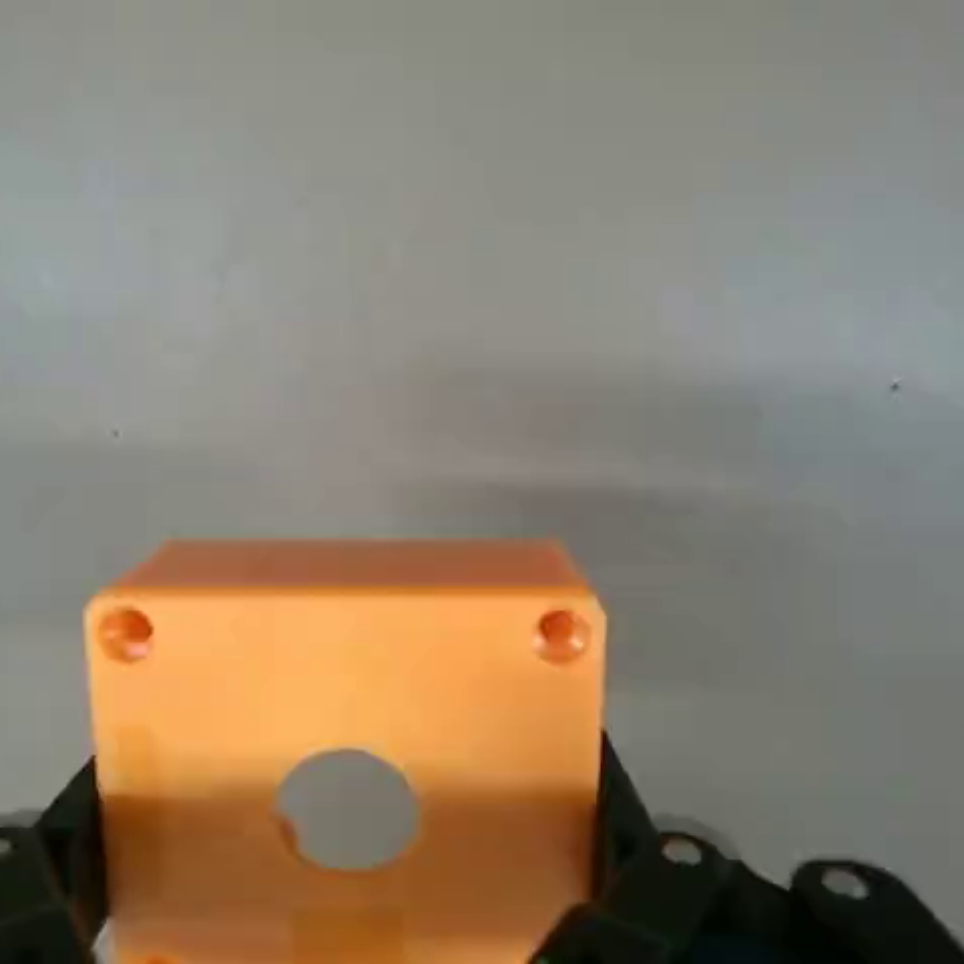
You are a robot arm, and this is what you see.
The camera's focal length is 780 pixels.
How close are the fingertips to the box @ x=344, y=665, distance-wise?
1) 2.8 in
2) 1.9 in
3) 1.3 in
2
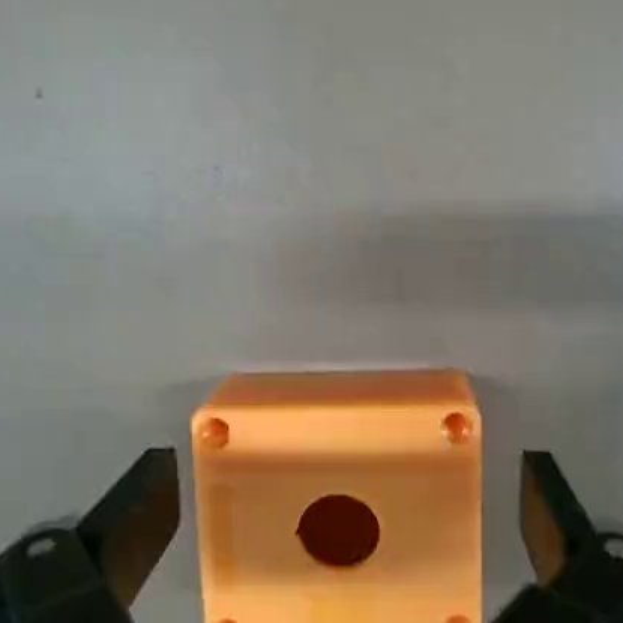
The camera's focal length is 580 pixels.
How close are the fingertips to the orange box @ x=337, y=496, distance-wise, in inches?
0.4 in.
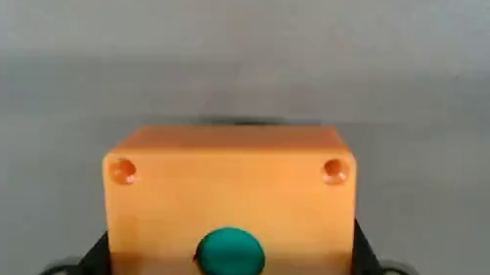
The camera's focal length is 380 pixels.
How close are the fingertips to the orange box @ x=229, y=196, distance-wise?
1) 1.8 in
2) 2.6 in
1
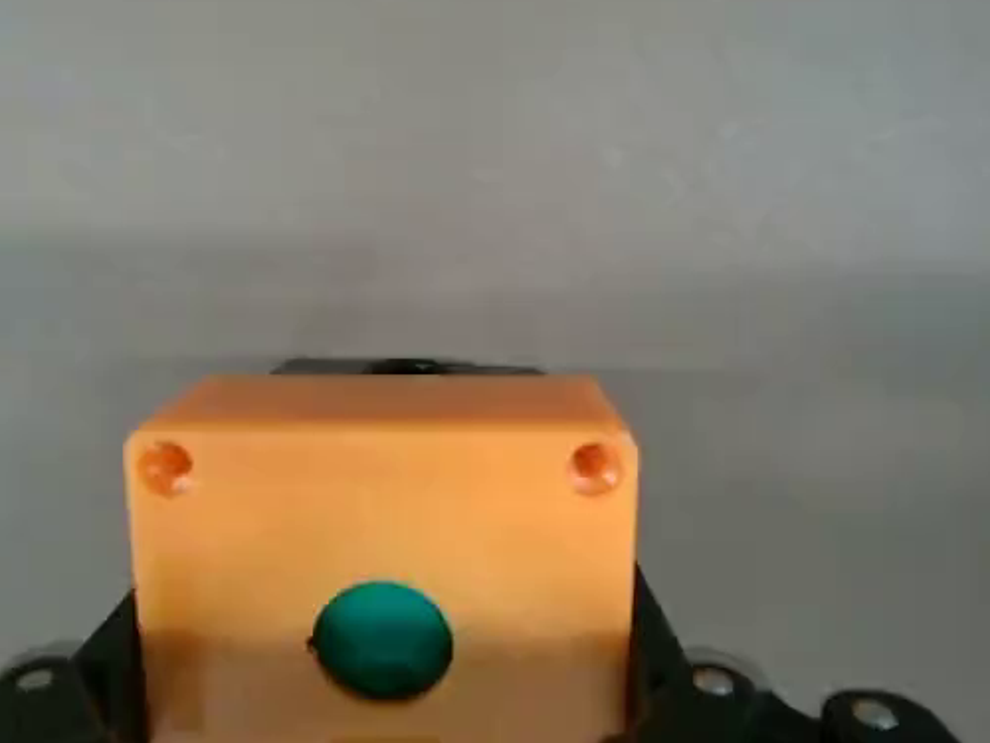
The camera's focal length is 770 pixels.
How close are the fingertips to the green button, distance-wise?
1) 2.1 in
2) 1.5 in
2
